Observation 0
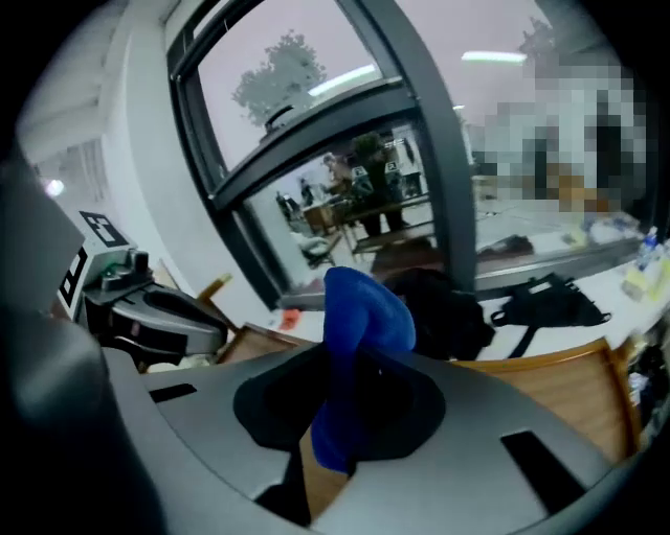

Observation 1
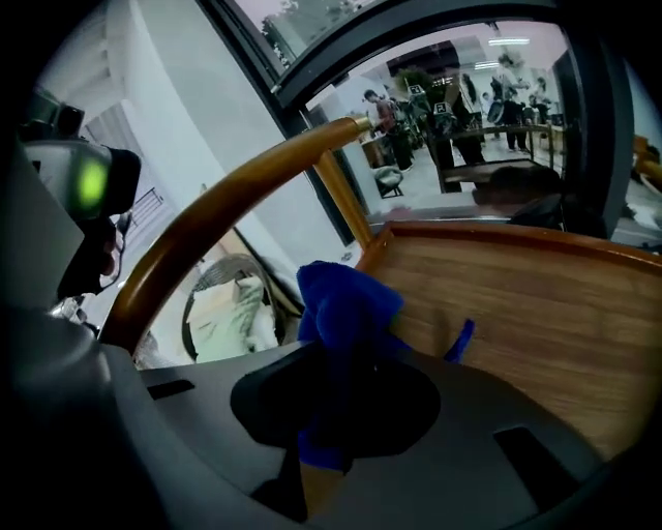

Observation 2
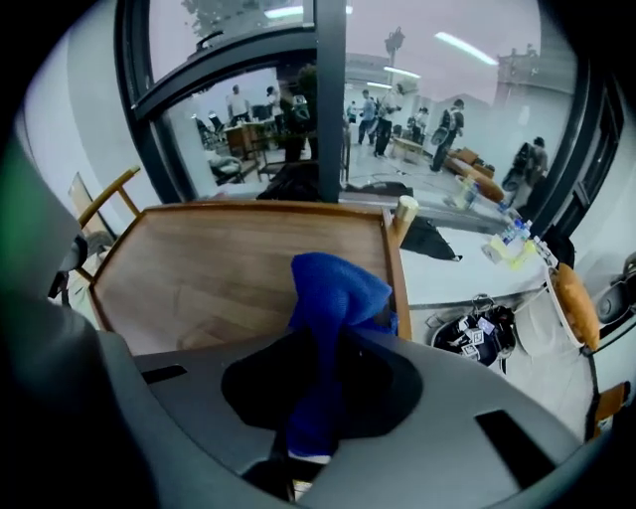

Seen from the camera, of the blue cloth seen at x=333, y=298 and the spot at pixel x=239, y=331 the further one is the spot at pixel x=239, y=331.
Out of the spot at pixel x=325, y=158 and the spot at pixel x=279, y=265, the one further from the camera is the spot at pixel x=325, y=158.
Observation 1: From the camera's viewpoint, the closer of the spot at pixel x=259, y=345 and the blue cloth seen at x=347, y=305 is the blue cloth seen at x=347, y=305.
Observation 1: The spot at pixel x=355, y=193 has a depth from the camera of 706 mm.
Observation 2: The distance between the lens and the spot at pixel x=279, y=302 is 139 mm.
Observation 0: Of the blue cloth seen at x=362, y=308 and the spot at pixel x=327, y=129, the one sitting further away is the spot at pixel x=327, y=129.
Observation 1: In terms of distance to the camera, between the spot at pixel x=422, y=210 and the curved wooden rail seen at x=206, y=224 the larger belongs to the spot at pixel x=422, y=210.
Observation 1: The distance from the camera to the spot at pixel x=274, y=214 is 469 mm.
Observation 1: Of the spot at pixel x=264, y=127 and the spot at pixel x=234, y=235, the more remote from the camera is the spot at pixel x=234, y=235.
